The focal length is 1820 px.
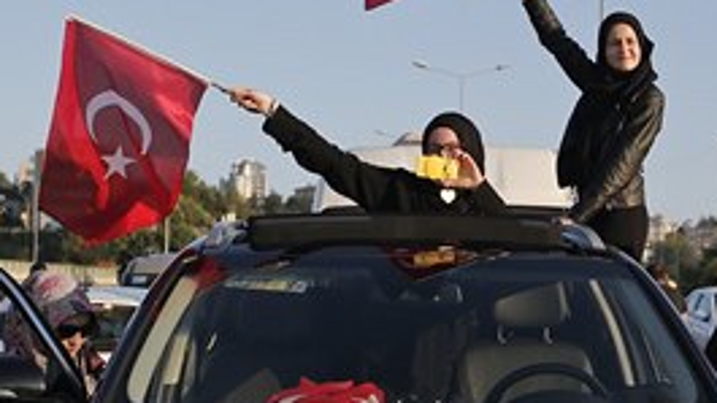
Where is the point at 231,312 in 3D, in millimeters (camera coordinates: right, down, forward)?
(-346, 303, 4991)

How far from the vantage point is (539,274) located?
16.7 feet

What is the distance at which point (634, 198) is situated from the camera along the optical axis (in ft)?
24.3

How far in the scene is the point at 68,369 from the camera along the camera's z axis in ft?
16.3

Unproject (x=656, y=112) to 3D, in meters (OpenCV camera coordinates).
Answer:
(1.20, -0.36, 7.35)

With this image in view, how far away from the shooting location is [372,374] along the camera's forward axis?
4.73 m

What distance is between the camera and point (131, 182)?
27.4 feet

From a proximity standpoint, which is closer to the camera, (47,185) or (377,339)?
(377,339)

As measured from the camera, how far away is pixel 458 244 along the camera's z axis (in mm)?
5183

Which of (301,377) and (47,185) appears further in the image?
(47,185)

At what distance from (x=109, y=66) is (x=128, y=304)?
19.6 feet

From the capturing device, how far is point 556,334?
4939 millimetres

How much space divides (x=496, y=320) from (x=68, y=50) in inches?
161

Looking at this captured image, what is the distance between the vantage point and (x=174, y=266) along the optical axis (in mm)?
5159

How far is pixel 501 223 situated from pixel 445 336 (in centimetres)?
51

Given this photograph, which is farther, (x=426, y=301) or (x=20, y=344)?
(x=20, y=344)

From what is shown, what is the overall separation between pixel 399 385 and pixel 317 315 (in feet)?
1.30

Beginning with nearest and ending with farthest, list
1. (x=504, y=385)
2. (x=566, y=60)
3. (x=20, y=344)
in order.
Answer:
(x=504, y=385), (x=566, y=60), (x=20, y=344)

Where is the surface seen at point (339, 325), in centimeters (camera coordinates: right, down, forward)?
(-5, 34, 492)

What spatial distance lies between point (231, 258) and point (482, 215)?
2.51 feet

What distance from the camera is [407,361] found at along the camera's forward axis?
4791mm

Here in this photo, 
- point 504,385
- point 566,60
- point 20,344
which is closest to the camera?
point 504,385

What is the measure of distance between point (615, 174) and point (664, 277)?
724 centimetres
